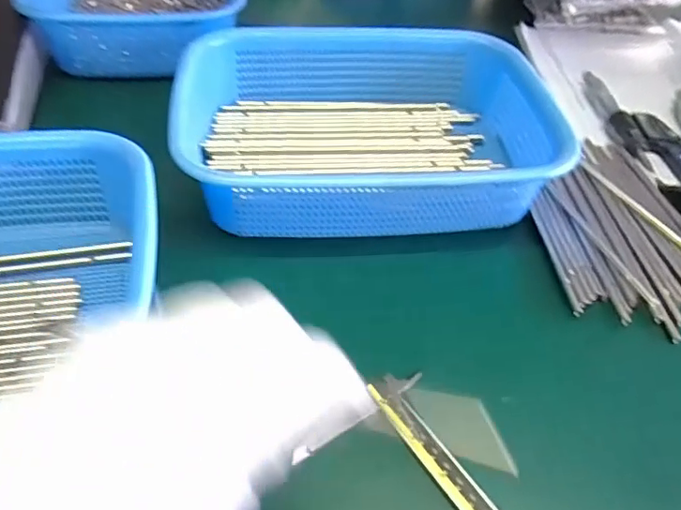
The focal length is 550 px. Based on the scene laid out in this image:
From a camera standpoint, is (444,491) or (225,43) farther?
(225,43)

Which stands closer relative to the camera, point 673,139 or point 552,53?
point 673,139

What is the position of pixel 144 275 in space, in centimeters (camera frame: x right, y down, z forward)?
(-10.3, 1.1, 29.1)

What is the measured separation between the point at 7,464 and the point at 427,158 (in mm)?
354

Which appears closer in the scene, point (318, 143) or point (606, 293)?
point (606, 293)

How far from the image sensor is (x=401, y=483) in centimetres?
29.3

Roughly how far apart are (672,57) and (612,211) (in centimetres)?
27.2

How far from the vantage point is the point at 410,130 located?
48.3 centimetres

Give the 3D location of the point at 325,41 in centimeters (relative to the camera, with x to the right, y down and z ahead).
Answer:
(-1.3, -19.2, 49.7)

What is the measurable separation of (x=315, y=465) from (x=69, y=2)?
564 millimetres

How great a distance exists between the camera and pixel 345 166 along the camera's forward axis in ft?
1.429

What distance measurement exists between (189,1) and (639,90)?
49.6 cm

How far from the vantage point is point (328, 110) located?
0.511 m

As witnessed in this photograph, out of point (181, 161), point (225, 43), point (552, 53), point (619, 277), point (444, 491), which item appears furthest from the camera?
point (552, 53)

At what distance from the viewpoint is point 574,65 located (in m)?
0.596

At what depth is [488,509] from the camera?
28.6cm

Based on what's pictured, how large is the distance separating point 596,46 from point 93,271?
580mm

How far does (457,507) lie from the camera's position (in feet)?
0.937

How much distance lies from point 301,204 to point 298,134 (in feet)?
0.298

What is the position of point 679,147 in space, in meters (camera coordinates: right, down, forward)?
(0.297, -0.094, 0.484)

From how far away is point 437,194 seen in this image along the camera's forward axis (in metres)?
0.422

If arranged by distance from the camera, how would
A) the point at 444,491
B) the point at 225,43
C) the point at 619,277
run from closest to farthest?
the point at 444,491, the point at 619,277, the point at 225,43

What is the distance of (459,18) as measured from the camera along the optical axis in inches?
31.33
